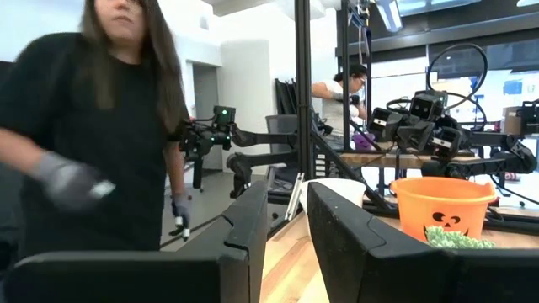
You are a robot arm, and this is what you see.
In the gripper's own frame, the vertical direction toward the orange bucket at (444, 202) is down.
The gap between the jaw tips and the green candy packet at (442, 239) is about 12 inches.
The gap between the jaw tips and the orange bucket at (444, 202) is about 17 inches.
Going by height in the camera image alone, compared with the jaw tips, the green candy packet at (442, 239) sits lower.
